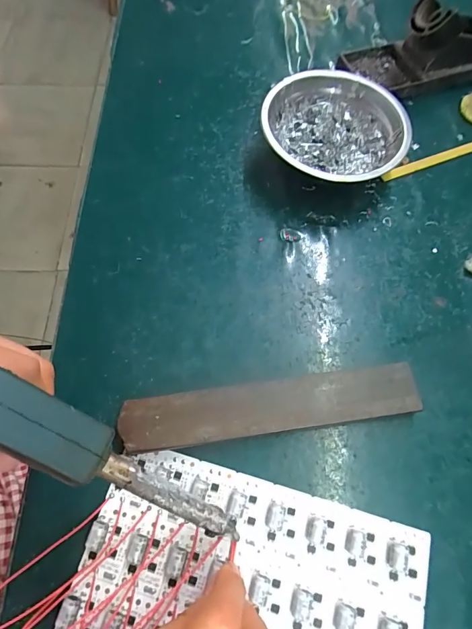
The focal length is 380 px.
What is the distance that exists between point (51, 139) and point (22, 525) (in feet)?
4.456

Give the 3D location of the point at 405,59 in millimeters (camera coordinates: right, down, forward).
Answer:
(175, -264, 396)

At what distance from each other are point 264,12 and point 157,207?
27.8cm

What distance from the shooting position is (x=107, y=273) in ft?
1.019

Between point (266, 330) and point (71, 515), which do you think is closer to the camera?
point (71, 515)

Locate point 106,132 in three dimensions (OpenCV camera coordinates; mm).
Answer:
(-127, -179, 376)

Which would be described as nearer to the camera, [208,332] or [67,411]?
[67,411]

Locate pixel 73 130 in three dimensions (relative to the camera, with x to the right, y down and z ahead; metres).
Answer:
(-0.548, -0.621, 1.294)

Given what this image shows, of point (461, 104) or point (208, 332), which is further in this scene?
point (461, 104)

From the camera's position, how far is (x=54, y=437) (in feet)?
0.540

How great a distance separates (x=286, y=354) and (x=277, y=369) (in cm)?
1.3

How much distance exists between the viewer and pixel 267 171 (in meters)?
0.348

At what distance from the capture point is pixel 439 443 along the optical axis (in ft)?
0.865

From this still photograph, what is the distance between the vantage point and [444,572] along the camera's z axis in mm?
235

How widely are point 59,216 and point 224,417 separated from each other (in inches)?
44.80

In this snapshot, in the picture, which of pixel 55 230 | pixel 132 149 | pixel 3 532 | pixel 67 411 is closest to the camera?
pixel 67 411

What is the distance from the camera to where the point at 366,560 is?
0.773 feet

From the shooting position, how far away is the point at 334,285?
0.309 m

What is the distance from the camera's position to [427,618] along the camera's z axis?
0.226 m

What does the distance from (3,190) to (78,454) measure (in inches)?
55.08

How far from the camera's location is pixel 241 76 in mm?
399

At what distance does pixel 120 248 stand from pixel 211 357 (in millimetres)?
121

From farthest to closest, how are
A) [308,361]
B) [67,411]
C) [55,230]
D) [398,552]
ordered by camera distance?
[55,230], [308,361], [398,552], [67,411]
